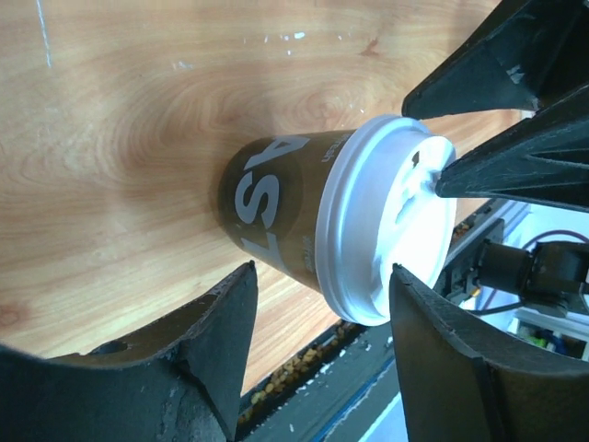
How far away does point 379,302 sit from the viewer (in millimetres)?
150

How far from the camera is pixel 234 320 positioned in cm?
11.0

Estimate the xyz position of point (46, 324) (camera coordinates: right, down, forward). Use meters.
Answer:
(-0.100, 0.042, 0.167)

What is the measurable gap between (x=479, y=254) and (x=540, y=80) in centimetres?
38.0

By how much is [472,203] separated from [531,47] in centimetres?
35.2

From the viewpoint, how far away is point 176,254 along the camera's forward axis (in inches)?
8.03

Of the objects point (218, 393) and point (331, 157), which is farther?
point (331, 157)

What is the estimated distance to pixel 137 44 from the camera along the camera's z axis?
17.1 centimetres

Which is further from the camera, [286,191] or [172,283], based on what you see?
[172,283]

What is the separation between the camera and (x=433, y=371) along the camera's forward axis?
0.086 meters

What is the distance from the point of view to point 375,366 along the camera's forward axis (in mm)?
386

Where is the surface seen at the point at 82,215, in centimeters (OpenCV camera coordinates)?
(-8.6, -0.2, 16.9)

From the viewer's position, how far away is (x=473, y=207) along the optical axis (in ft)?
1.662

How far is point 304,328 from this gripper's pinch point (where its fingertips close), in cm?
15.5

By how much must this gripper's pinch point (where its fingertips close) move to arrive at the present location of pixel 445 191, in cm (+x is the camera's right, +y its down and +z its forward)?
(5.4, -3.1, 1.7)

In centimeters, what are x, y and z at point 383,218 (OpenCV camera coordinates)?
(3.1, -0.1, 13.6)

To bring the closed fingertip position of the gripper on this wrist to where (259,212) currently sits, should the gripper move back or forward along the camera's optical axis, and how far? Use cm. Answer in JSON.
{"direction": "forward", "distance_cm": 3.3}

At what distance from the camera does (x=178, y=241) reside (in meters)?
0.203

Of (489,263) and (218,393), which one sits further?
(489,263)

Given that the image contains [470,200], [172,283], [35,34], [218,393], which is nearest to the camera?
[218,393]

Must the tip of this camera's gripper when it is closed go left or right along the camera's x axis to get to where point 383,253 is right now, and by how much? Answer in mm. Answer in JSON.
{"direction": "right", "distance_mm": 22}

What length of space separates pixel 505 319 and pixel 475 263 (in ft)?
0.987

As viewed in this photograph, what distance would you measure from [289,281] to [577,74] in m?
0.199

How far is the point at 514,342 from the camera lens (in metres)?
0.077

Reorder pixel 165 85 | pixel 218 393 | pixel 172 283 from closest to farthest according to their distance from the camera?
pixel 218 393
pixel 165 85
pixel 172 283

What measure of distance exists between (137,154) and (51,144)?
1.29 inches

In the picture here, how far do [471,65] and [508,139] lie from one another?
5.1cm
